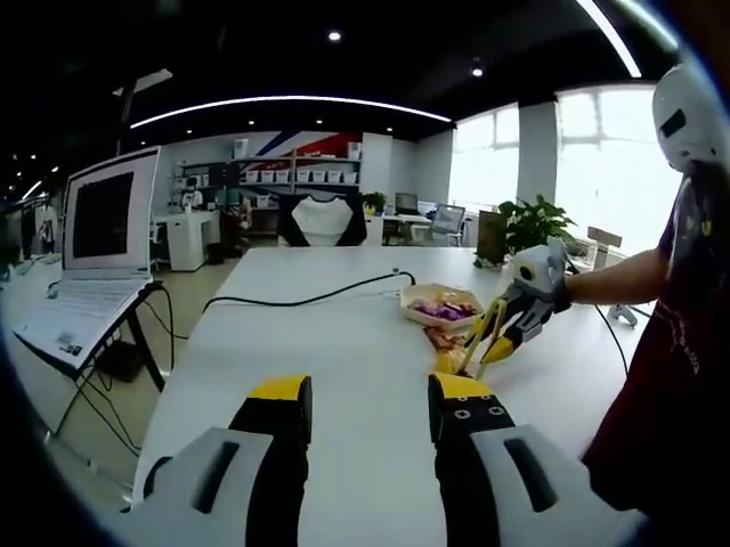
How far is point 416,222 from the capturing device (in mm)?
3065

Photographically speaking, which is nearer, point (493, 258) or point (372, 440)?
point (372, 440)

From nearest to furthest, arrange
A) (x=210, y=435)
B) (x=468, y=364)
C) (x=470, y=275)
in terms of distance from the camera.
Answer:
(x=210, y=435), (x=468, y=364), (x=470, y=275)

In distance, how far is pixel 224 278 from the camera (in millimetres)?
2505

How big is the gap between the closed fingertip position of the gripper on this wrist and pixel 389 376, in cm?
24.1

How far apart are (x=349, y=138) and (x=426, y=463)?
555.0 centimetres

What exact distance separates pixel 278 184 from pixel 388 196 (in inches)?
94.23

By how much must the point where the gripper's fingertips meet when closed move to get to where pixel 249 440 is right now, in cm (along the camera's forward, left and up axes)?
(-7.5, 3.3, 0.2)

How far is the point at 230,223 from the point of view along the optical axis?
11.503 ft

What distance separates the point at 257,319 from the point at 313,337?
138mm

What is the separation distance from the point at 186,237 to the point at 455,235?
3.403 metres

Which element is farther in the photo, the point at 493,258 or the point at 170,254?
the point at 170,254

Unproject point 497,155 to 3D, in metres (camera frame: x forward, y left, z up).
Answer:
(2.835, -1.826, 1.670)

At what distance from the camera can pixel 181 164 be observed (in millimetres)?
3700

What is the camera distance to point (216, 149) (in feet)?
13.032

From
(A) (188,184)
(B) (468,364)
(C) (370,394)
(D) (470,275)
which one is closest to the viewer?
(C) (370,394)

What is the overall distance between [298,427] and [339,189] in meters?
5.054

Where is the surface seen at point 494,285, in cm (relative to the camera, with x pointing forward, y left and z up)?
(77.5, -43.7, -5.3)

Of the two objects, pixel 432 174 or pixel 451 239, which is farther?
pixel 432 174

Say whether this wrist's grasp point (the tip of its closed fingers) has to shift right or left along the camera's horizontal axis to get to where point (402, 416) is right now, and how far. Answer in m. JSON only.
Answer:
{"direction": "right", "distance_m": 0.041}

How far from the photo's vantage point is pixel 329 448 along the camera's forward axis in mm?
208

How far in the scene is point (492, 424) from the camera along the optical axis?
2.77 inches

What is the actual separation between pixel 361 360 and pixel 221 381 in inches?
8.87

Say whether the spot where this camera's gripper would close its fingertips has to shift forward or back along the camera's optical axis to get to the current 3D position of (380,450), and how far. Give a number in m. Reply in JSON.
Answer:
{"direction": "forward", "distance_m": 0.086}

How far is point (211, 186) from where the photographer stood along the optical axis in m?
2.894

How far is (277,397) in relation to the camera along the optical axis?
8.1 centimetres

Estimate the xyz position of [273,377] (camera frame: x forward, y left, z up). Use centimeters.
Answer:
(30.5, 14.5, -15.7)
